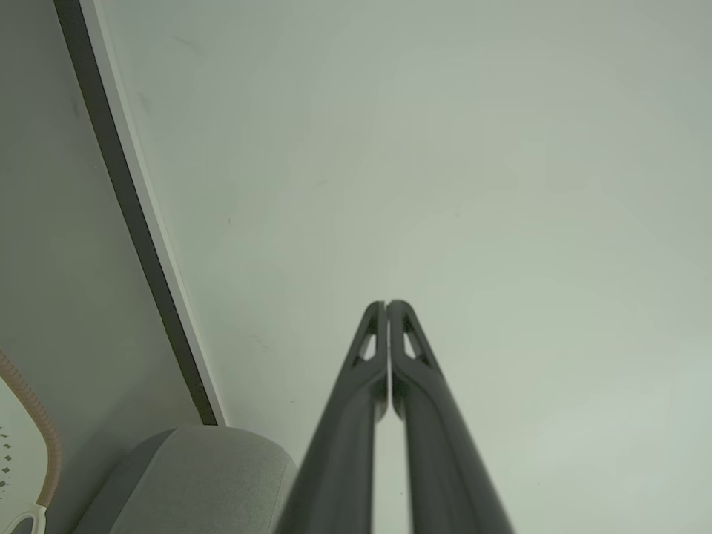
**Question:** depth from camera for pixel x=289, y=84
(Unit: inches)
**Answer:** Its depth is about 22.1 inches.

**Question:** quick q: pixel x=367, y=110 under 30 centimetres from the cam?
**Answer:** no

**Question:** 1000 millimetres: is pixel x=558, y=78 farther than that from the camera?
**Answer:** no

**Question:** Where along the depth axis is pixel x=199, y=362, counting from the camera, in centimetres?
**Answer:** Depth: 84.1 centimetres.

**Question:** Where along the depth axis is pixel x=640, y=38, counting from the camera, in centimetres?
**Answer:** About 48.0 centimetres from the camera.

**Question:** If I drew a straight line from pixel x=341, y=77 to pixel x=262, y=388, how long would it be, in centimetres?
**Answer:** They're about 69.5 centimetres apart.

